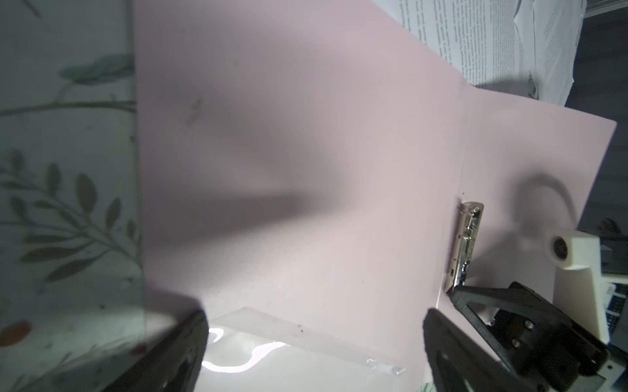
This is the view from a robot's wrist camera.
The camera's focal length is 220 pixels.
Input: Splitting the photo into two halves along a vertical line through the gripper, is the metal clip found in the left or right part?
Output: right
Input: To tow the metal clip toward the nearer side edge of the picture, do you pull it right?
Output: yes
